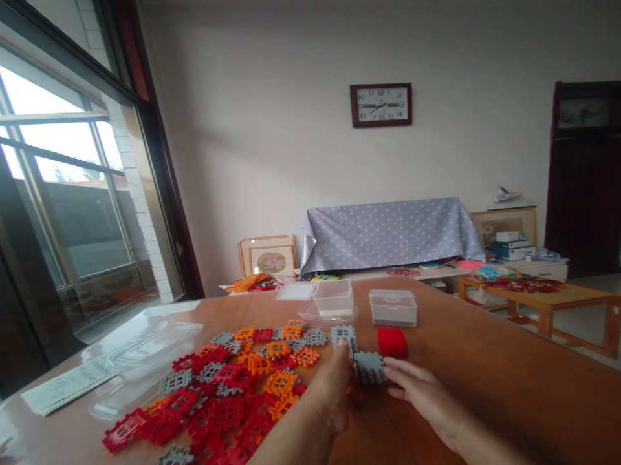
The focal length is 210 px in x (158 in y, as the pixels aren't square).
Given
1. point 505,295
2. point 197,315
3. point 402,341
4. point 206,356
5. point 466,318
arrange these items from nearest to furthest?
point 402,341, point 206,356, point 466,318, point 197,315, point 505,295

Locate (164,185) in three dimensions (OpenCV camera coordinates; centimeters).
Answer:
(-102.1, -43.7, 143.7)

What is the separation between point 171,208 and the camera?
4.907ft

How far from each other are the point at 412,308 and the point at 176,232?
1643mm

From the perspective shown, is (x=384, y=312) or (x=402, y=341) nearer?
(x=402, y=341)

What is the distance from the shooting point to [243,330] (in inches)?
23.75

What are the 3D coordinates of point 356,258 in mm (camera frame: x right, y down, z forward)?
(379, 283, 1697)

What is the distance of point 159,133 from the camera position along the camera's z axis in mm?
1430

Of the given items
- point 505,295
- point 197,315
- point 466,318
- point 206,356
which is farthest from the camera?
point 505,295

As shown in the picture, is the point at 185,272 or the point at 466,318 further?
the point at 185,272

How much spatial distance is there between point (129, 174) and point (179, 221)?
53.4cm

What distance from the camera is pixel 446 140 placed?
193.3 centimetres

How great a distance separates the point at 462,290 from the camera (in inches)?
63.28

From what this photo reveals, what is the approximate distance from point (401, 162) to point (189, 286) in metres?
2.366

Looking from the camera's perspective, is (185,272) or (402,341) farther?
(185,272)

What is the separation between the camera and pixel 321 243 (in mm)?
1631

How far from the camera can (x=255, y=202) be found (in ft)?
6.233

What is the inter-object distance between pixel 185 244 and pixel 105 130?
9.274 feet

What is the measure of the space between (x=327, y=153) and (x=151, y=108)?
130.5 centimetres

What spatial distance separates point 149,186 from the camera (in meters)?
1.447

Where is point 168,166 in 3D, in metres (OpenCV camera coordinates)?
(-1.031, -0.633, 1.508)

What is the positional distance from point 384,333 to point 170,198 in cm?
168.9

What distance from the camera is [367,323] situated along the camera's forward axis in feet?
2.489
